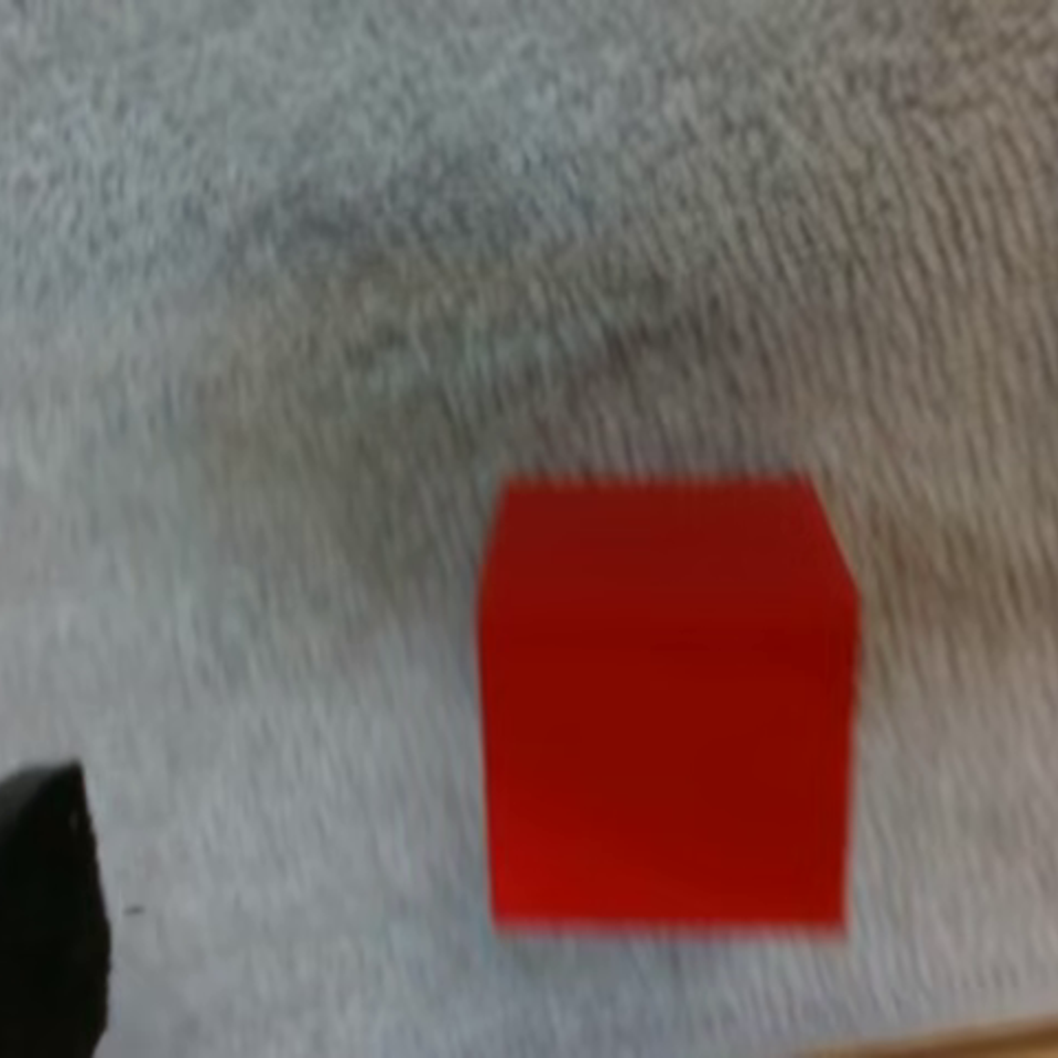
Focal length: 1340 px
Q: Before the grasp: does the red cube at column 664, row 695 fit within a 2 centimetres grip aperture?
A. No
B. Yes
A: A
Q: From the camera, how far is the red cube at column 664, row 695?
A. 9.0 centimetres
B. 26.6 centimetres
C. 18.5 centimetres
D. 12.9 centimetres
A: D
